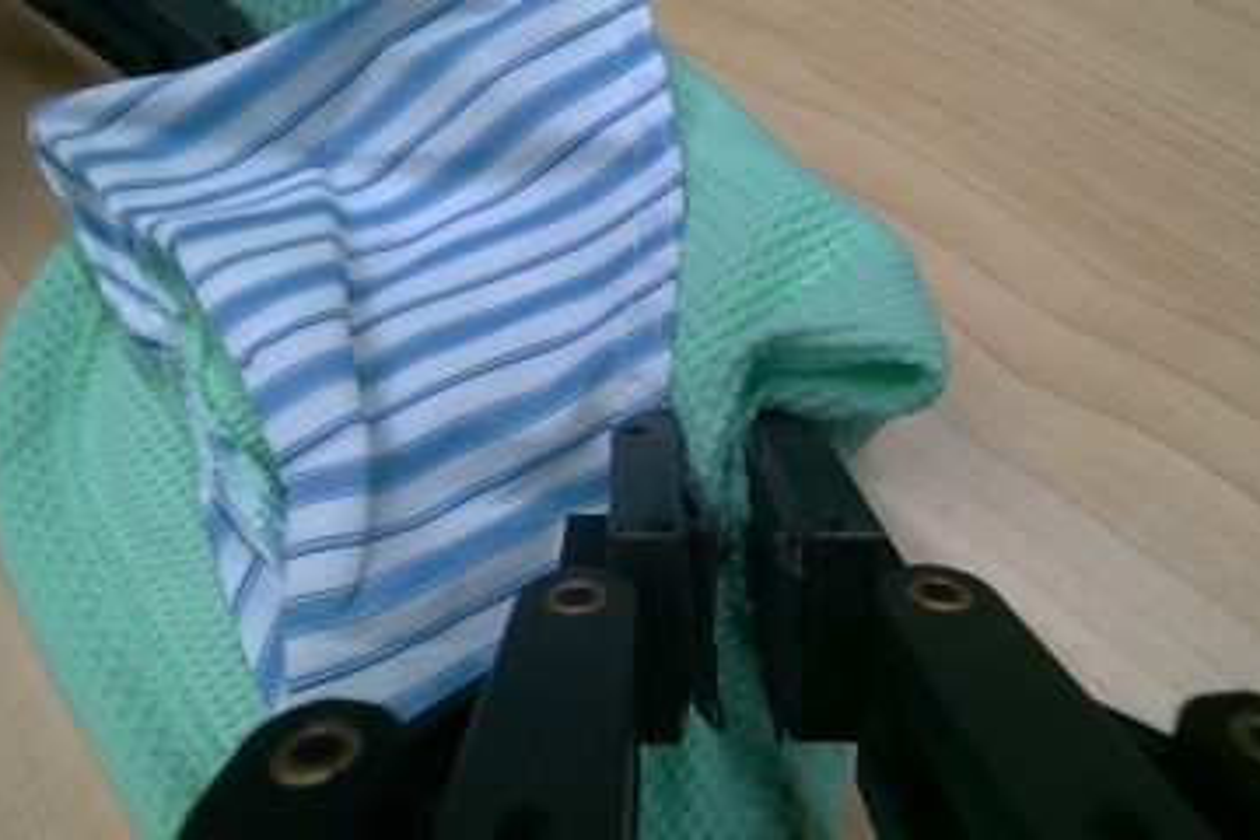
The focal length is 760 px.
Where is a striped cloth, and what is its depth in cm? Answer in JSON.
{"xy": [383, 197], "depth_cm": 12.0}
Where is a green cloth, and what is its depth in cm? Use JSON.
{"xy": [810, 334], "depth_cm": 9.0}
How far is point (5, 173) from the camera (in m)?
0.162
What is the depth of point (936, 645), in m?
0.062
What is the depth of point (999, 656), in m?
0.060
